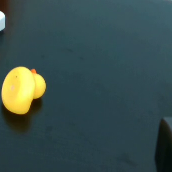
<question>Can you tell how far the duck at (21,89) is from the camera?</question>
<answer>327 millimetres</answer>
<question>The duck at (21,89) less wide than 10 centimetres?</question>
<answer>yes</answer>
